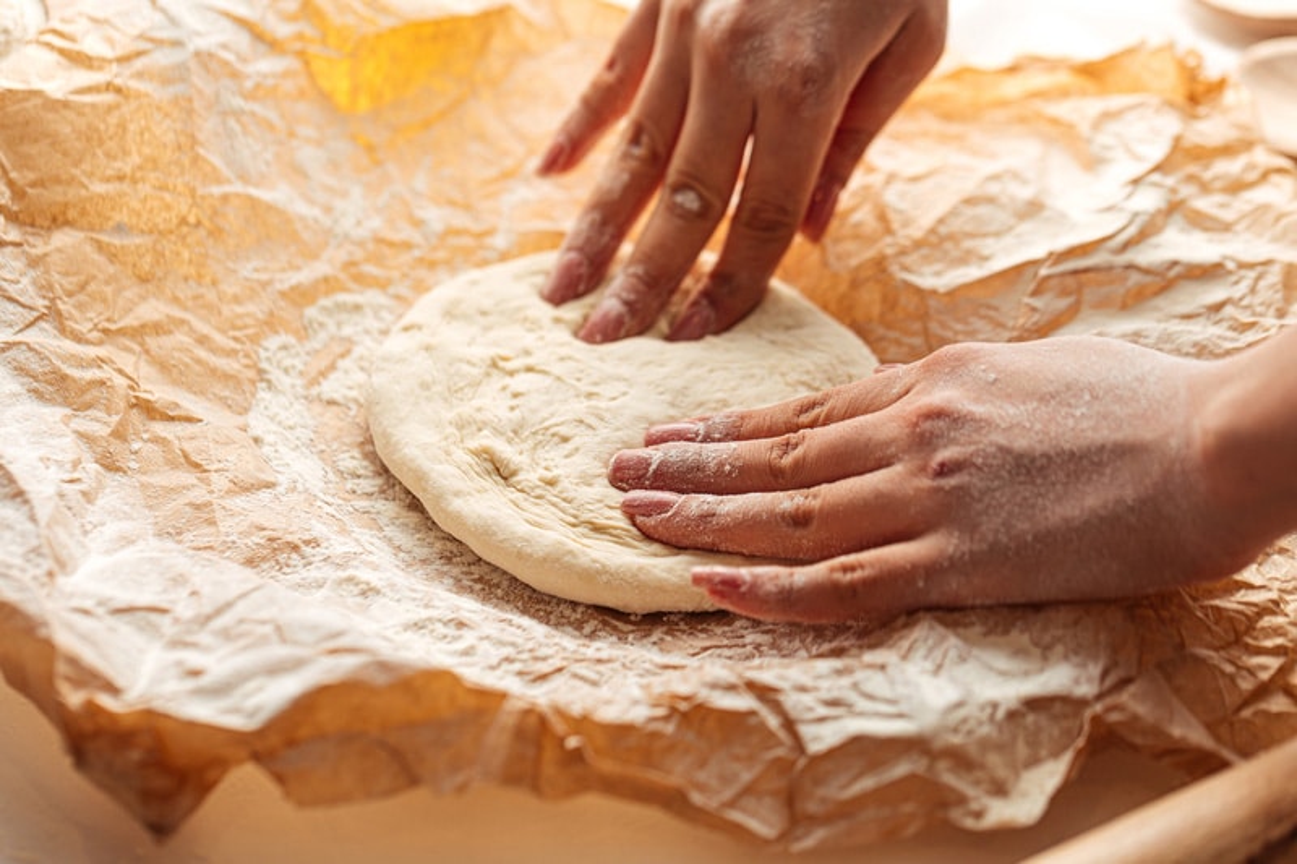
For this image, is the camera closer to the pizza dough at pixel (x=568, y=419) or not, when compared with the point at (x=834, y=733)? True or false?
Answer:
false
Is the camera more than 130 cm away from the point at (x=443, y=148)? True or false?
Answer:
false
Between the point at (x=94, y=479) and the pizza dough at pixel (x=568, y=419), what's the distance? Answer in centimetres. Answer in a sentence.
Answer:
The straight-line distance between the point at (x=94, y=479) and the pizza dough at pixel (x=568, y=419) is 14.5 cm.
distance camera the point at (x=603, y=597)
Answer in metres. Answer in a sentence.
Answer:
From the viewpoint of this photo, the point at (x=603, y=597) is 0.521 m away.
